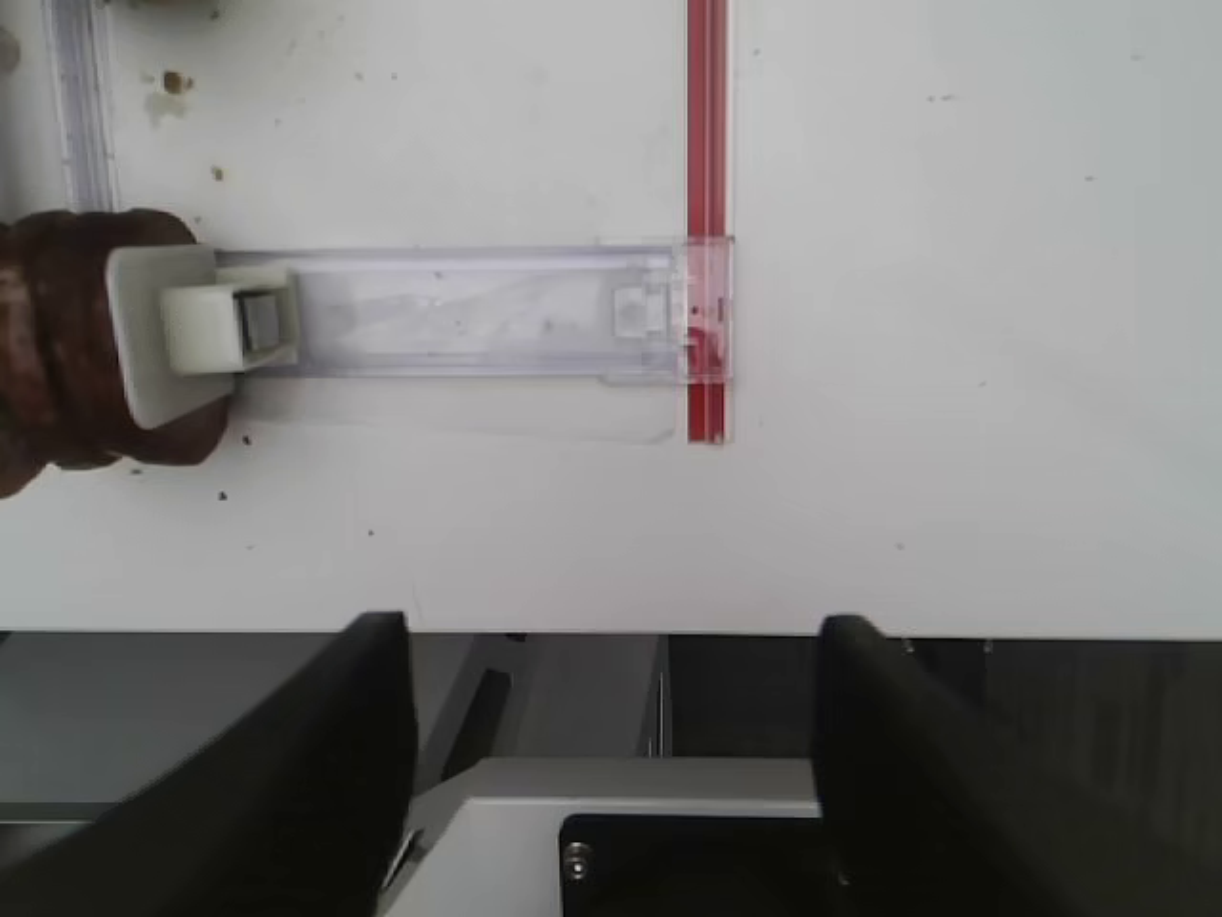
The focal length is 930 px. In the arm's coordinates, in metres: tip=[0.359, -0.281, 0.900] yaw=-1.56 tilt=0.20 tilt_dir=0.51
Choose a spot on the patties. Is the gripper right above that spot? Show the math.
Patties: at (58, 344)
Going straight down, the gripper lands at: (661, 445)
Offset right in the image ≈ -0.129 m
Offset up in the image ≈ 0.032 m
Image right, in the arm's axes = (cos(yaw), sin(yaw)) = (cos(-1.56), sin(-1.56)) = (0.011, -1.000)
Image up, in the arm's axes = (-sin(yaw), cos(yaw)) = (1.000, 0.011)
Move = offset right · image right + offset up · image up = -0.129 · (0.011, -1.000) + 0.032 · (1.000, 0.011) = (0.031, 0.129) m
Target = tip + move = (0.359, -0.281) + (0.031, 0.129) = (0.390, -0.152) m
Distance to move = √(0.031² + 0.129²) = 0.133 m
Lined up (within 0.02 m)? 0.133 ≥ 0.02, so no
